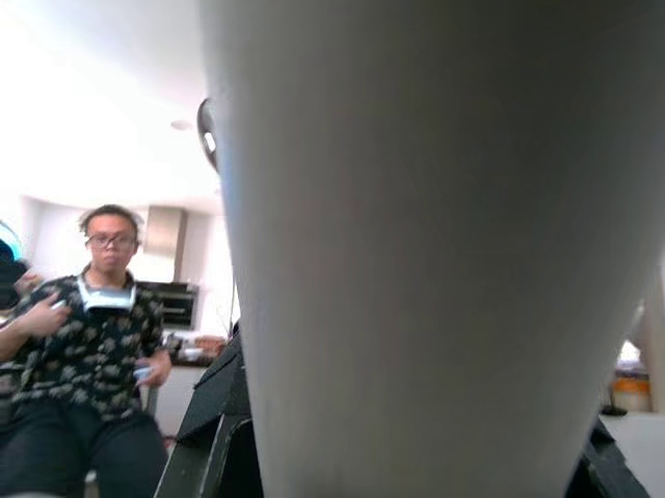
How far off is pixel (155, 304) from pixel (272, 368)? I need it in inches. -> Approximately 55.6 in.
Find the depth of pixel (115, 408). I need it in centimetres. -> 116.0 cm from the camera.
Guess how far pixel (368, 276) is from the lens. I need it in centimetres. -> About 4.7 cm from the camera.
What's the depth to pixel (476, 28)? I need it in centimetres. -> About 3.7 cm from the camera.
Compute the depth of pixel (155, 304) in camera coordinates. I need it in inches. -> 52.8 in from the camera.
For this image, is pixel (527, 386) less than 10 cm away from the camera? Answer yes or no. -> Yes
